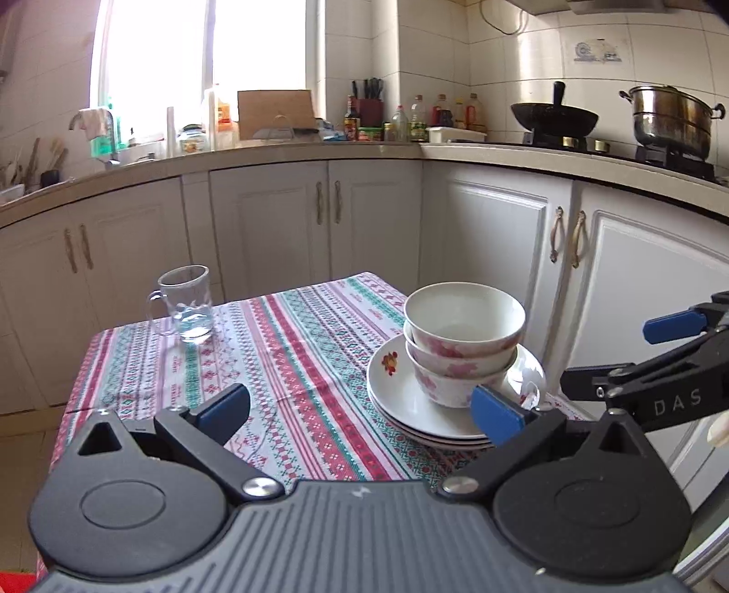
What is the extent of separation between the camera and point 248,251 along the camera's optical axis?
1041 millimetres

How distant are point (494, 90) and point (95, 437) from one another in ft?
5.81

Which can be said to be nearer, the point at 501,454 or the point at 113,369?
the point at 501,454

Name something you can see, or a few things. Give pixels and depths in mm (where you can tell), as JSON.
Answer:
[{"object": "steel pot", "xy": [672, 121]}, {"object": "black wok", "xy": [554, 120], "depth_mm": 794}]

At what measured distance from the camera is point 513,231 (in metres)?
0.88

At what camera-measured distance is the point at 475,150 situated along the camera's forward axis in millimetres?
875

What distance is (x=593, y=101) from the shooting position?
0.88 metres

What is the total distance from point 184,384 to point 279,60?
159.3 cm

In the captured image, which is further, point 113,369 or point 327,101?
point 327,101

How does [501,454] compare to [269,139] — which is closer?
[501,454]

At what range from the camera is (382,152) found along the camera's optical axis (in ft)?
3.49

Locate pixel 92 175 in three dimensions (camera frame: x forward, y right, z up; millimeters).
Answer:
(682, -760, 371)

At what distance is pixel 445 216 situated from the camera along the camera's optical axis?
1152 millimetres

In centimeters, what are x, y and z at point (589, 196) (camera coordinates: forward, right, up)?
(64.1, 54.1, 26.1)

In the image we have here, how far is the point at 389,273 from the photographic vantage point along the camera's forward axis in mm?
1313

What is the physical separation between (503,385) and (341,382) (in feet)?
0.60

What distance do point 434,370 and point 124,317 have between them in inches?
41.14

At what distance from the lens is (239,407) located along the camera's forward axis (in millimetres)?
127
